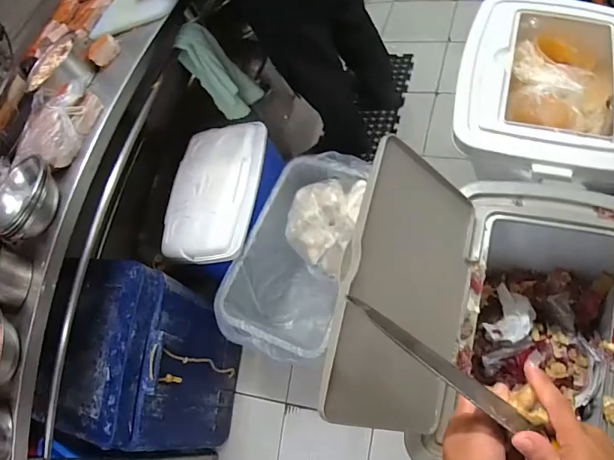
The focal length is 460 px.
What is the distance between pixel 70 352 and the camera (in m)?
1.13

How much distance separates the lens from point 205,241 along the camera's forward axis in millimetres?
1359

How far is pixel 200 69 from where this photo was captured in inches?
50.07

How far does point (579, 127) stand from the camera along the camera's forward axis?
2.931 feet

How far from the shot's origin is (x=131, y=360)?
1.08 meters

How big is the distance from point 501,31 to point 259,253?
89.4 centimetres

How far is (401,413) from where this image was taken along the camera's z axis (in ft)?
1.58

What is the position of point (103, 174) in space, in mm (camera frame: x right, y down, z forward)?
(-485, -146, 1008)

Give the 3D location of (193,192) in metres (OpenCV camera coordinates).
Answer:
(-0.363, -0.127, 1.433)

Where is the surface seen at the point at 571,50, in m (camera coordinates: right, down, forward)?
(0.631, -0.503, 0.993)

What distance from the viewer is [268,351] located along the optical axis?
1207 mm

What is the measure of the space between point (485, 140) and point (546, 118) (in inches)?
10.37

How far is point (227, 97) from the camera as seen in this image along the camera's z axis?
1.34 metres

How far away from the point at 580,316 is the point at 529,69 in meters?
0.56

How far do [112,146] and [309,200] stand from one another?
0.57 meters

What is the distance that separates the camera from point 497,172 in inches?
30.83
